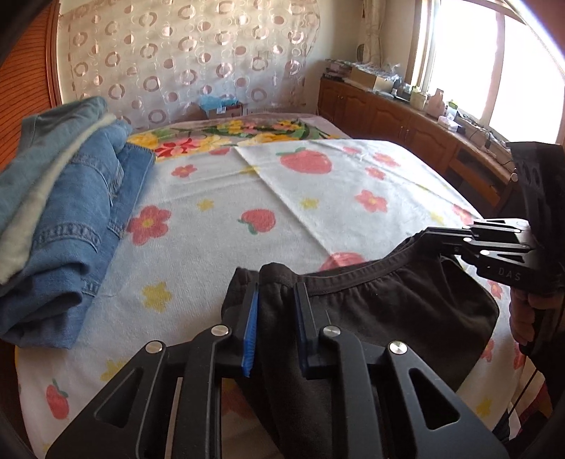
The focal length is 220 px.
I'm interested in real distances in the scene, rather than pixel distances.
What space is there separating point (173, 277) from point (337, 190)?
0.652 ft

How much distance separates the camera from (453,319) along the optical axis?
0.12m

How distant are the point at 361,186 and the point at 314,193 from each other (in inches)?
2.76

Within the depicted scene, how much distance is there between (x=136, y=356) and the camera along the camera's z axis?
5.6 cm

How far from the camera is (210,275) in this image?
0.530 feet

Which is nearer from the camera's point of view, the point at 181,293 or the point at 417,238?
the point at 181,293

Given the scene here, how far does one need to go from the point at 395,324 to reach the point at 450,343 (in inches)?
1.99

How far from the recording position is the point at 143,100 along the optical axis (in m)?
1.26

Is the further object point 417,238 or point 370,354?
point 417,238

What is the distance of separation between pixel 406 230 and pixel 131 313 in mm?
273

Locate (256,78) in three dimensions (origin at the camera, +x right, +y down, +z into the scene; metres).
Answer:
(-0.181, -1.362, 1.509)

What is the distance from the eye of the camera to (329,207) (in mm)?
228

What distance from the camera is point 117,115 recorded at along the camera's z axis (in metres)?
1.24

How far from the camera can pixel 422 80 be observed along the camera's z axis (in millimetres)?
1177

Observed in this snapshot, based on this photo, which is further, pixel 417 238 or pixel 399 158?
pixel 399 158

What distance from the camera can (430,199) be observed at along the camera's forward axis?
0.861ft

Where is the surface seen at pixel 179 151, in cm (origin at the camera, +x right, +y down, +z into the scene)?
(-43.2, -37.9, 84.4)

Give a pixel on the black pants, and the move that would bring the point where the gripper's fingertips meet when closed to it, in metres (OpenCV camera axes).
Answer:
(388, 310), offset (0.076, 0.015, 0.002)
